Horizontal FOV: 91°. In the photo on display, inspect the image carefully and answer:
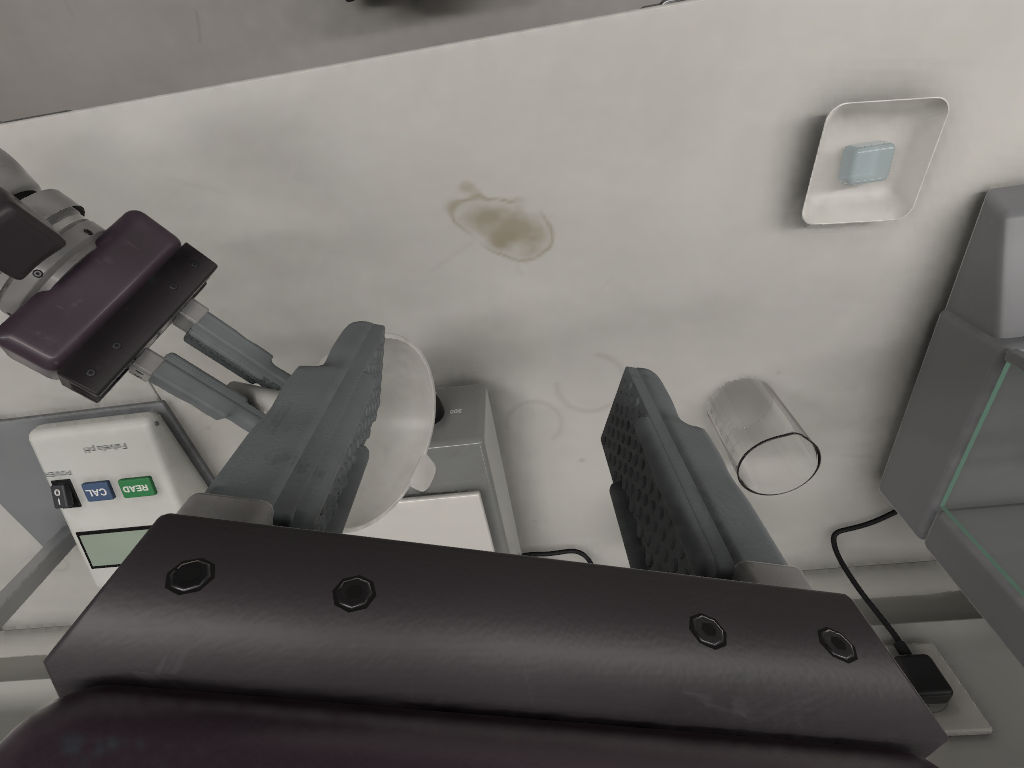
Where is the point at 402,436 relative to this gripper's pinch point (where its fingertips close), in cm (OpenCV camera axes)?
(-6.9, 3.4, 18.1)

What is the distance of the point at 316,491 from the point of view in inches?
3.32

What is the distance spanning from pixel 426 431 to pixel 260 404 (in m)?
0.10

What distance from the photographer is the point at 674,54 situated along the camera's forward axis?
0.35 metres

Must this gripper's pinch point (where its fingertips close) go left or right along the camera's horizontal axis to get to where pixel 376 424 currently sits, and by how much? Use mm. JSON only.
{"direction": "left", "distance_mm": 86}

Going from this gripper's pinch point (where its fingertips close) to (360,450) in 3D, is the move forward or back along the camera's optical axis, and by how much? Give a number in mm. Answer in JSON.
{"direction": "back", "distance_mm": 25}

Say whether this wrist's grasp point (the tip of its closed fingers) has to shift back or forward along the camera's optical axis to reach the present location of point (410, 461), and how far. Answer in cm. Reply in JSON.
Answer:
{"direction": "forward", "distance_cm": 17.9}

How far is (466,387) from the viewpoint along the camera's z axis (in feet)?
1.63

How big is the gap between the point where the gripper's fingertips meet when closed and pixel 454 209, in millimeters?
304

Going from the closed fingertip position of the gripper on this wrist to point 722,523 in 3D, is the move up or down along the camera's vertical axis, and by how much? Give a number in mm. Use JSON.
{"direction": "down", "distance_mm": 26}

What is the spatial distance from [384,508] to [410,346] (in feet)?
0.33

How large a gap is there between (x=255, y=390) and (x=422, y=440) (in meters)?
0.11

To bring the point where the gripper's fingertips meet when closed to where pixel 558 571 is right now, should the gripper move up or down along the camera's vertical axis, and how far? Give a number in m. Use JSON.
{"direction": "down", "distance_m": 0.024}

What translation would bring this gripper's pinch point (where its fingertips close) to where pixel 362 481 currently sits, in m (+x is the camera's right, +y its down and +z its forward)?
(-0.090, 0.061, 0.162)

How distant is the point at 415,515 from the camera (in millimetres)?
477

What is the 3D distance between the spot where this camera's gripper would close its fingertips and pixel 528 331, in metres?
0.33

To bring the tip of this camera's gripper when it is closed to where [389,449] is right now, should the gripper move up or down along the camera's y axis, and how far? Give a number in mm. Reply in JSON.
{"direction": "down", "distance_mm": 43}

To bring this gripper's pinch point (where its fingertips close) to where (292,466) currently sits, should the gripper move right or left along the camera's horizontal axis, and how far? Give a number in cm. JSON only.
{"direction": "left", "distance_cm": 3.4}

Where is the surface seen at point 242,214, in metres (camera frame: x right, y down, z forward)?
(-0.226, -0.142, 0.422)

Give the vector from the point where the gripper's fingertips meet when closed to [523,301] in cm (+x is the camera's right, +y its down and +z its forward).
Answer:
(1.4, -7.6, 30.8)
